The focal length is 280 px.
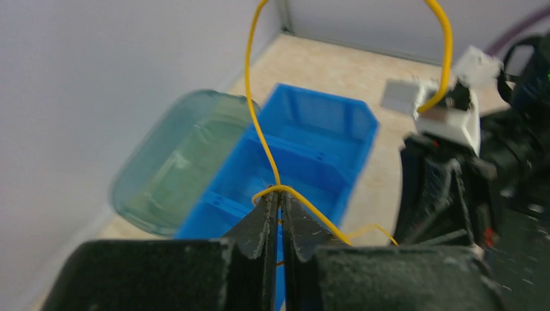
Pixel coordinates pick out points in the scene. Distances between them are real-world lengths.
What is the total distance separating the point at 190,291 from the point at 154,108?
73.7 cm

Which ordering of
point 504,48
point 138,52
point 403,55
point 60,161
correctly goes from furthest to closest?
point 403,55, point 504,48, point 138,52, point 60,161

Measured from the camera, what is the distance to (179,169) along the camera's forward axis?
710mm

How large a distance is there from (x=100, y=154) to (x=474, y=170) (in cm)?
68.4

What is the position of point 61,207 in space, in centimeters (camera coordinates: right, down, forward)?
(-46.5, 11.2, 59.2)

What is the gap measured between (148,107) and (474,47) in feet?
2.72

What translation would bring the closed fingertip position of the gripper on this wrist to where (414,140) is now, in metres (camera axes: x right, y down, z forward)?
(0.117, -0.032, 0.093)

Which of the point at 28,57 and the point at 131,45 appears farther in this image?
the point at 131,45

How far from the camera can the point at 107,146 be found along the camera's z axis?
2.054 feet

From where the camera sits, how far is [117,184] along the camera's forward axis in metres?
0.62

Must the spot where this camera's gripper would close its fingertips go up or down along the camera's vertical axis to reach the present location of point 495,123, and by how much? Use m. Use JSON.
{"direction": "up", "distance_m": 0.048}

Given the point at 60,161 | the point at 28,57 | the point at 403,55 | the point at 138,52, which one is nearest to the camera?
the point at 28,57

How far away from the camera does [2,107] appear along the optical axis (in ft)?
1.50

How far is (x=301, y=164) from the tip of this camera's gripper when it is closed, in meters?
0.40

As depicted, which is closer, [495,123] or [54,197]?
[495,123]

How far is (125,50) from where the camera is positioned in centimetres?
58.2

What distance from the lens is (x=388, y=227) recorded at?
0.53 metres

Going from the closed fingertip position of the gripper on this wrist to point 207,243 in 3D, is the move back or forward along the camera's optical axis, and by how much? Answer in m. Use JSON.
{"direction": "back", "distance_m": 0.116}

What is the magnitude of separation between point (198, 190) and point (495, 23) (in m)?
0.79

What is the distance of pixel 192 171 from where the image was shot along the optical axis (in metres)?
0.70

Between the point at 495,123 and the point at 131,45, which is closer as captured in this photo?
the point at 495,123

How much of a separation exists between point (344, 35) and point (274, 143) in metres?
0.54

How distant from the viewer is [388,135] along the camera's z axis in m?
0.64

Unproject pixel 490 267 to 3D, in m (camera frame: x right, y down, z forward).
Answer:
(0.349, 0.187, 0.460)

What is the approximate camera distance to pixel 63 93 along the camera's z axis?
518 mm

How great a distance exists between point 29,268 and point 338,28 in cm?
100.5

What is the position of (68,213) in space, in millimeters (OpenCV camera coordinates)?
(-464, 128, 609)
